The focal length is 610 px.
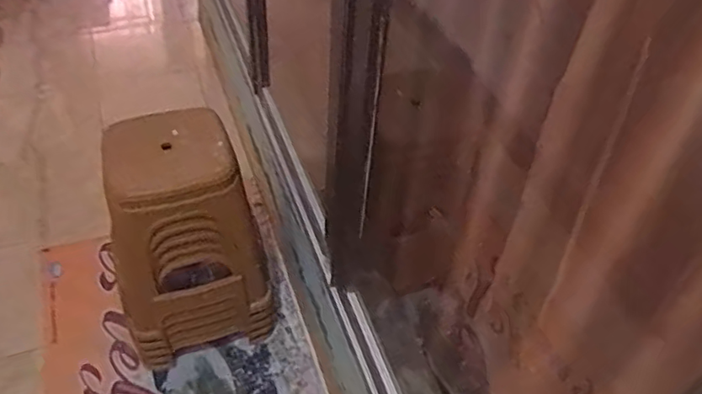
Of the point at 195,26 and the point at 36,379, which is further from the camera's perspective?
the point at 195,26

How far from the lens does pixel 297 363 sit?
1.575 m

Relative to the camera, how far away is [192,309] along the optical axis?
55.22 inches

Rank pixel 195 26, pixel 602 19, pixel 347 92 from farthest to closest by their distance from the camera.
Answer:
pixel 195 26 → pixel 347 92 → pixel 602 19

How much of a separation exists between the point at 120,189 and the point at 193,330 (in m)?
0.404

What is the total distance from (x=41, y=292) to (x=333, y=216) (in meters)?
0.907

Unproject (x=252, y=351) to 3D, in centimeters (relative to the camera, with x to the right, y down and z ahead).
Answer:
(-25.8, 40.4, 159.0)

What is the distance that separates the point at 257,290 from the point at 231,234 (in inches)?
7.82

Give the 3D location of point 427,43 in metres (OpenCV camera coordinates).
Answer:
(0.155, -0.312, 1.231)

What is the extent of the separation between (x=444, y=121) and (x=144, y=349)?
3.097ft

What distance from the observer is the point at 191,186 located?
1.227m

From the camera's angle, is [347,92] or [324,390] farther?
[324,390]

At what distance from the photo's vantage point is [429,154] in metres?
1.343

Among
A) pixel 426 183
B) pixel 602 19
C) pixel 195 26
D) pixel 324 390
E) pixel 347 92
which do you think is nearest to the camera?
pixel 602 19

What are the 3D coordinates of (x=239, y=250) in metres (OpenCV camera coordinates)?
(-0.253, 0.121, 1.381)

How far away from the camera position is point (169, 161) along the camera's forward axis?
1257 mm

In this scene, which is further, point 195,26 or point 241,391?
point 195,26

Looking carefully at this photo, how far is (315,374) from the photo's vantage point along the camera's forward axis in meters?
1.553

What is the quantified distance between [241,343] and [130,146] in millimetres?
626

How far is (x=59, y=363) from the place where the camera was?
1497 millimetres

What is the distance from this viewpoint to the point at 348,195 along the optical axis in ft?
3.903

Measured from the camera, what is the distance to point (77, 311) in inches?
63.18

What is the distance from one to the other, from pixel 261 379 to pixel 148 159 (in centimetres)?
64.7
